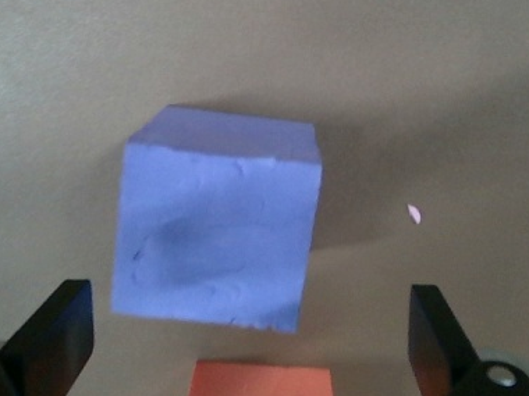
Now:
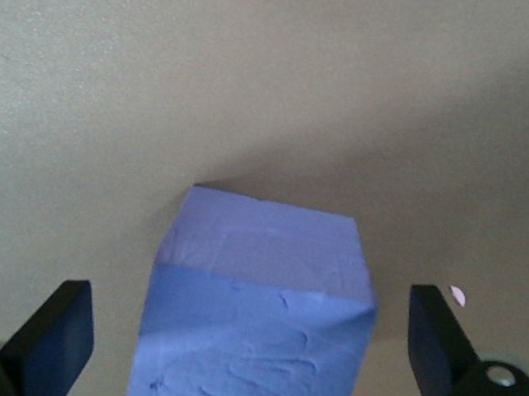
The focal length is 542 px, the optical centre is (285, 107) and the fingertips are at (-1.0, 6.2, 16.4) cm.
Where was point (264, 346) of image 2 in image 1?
[227, 213]
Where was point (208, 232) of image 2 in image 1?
[176, 129]
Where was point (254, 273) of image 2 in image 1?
[212, 148]
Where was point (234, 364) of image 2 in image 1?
[203, 232]
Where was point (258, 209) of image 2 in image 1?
[224, 118]
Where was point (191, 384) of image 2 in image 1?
[168, 252]
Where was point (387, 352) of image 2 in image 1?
[346, 255]
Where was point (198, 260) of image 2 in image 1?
[164, 143]
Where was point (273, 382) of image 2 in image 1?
[239, 246]
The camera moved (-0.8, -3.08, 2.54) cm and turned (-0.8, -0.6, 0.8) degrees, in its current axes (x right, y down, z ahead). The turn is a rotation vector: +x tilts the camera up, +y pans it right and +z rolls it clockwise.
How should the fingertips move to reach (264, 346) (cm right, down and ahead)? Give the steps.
Same point in image 1: (227, 213)
Lens distortion: small
With the camera's turn undone = (227, 213) rotated by (0.8, 0.6, -0.8) degrees = (234, 206)
Parallax in y = 206 - 346 = -140 px
Pixels from centre = 206 - 107 = 99 px
Depth = (focal length * move down - pixels from centre * move ahead) / parallax = (542 * (-3.08) - 99 * 2.54) / (-140) = (-1669.36 - 251.46) / (-140) = -1920.82 / (-140) = 13.7 cm
Right of the camera = (x - centre x) * depth / focal length = (264 - 285) * 13.7 / 542 = -0.5 cm
Down from the camera = (y - centre y) * depth / focal length = (346 - 107) * 13.7 / 542 = 6.0 cm
Offset = (right, down, depth) - fingertips = (-0.5, 6.0, 13.7) - (-1.0, 6.2, 16.4) = (0.5, -0.2, -2.7) cm
Would closing now pinch that exact spot? maybe
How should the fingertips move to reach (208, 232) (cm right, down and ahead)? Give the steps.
Same point in image 1: (176, 129)
Lens distortion: small
With the camera's turn undone = (176, 129) rotated by (0.8, 0.6, -0.8) degrees = (182, 123)
Parallax in y = 123 - 232 = -109 px
Pixels from centre = 123 - 107 = 16 px
Depth = (focal length * move down - pixels from centre * move ahead) / parallax = (542 * (-3.08) - 16 * 2.54) / (-109) = (-1669.36 - 40.64) / (-109) = -1710 / (-109) = 15.7 cm
Right of the camera = (x - centre x) * depth / focal length = (208 - 285) * 15.7 / 542 = -2.2 cm
Down from the camera = (y - centre y) * depth / focal length = (232 - 107) * 15.7 / 542 = 3.6 cm
Offset = (right, down, depth) - fingertips = (-2.2, 3.6, 15.7) - (-1.0, 6.2, 16.4) = (-1.2, -2.6, -0.7) cm
Would closing now pinch that exact spot? no
